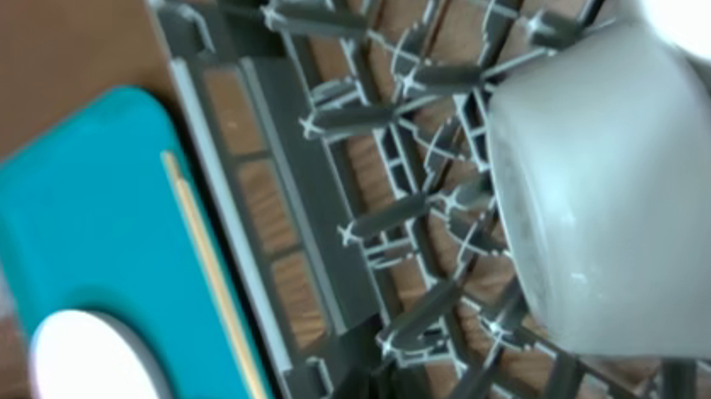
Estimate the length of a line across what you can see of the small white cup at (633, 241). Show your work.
Actual size ≈ 9.6 cm
Endpoints: (577, 46), (667, 356)
Size in the image = √((667 − 577)² + (356 − 46)²) = 323 px
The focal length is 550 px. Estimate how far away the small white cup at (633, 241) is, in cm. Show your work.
Distance from the camera = focal length × actual size / size in the image = 550 × 9.6 / 323 = 16.3 cm
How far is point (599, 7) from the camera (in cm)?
25.8
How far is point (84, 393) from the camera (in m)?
0.526
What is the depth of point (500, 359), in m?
0.314
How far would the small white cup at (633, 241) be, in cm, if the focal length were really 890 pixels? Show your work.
Distance from the camera = focal length × actual size / size in the image = 890 × 9.6 / 323 = 26.5 cm
